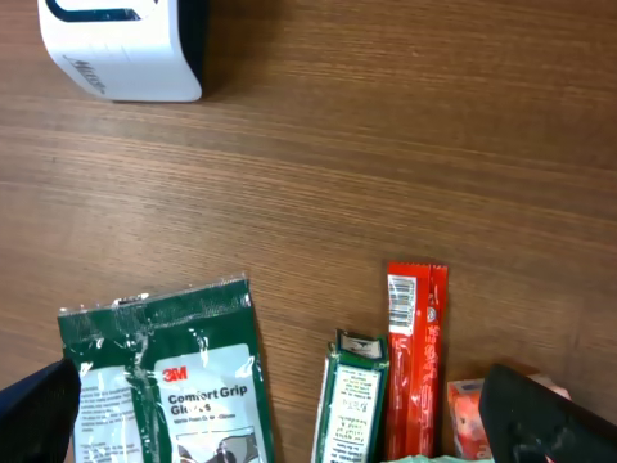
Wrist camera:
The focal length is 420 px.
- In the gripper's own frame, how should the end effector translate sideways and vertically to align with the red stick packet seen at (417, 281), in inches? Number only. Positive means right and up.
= [3.0, -2.1]
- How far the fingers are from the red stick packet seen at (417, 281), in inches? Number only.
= 6.3
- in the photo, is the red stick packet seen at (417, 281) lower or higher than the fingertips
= higher
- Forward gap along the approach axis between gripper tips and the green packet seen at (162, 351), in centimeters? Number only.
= 14.1
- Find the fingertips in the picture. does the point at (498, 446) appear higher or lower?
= lower
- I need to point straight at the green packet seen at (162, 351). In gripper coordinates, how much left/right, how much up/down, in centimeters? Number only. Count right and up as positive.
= [-7.7, -11.3]
